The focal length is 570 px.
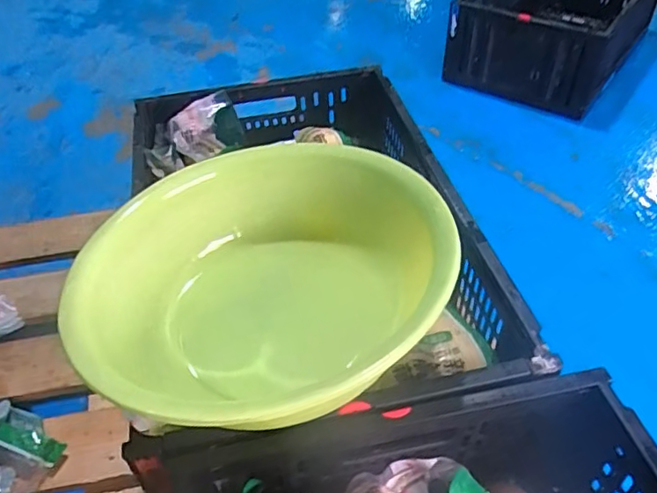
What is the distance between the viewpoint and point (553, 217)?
122.8 centimetres

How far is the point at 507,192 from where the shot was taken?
50.41 inches

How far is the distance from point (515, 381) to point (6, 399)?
26.67 inches

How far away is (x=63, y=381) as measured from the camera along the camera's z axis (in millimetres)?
802

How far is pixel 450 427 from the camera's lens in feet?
1.69

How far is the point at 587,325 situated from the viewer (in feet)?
3.44

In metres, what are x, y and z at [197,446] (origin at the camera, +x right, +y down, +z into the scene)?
(-0.111, 0.169, 0.481)

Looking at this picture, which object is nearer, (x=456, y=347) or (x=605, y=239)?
(x=456, y=347)

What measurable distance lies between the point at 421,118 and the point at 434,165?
0.77 m

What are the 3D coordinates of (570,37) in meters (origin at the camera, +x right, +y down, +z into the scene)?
(0.595, -0.514, 1.406)

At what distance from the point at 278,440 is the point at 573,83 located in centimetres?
132.3

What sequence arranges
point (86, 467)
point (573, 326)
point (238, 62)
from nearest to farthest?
1. point (86, 467)
2. point (573, 326)
3. point (238, 62)

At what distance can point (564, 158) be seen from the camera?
1.39 metres

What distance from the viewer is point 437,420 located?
50.4cm

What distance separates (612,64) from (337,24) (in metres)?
0.90

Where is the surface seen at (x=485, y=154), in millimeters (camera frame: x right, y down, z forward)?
(385, -225, 1396)

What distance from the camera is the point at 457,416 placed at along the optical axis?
19.94 inches

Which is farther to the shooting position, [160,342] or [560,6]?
[560,6]

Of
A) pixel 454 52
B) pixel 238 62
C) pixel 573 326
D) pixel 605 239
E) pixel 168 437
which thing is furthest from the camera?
pixel 238 62

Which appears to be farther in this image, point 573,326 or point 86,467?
point 573,326

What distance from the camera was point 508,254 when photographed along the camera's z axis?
111.3 cm

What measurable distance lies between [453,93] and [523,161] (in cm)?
34.9

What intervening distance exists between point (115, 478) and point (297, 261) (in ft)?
1.16
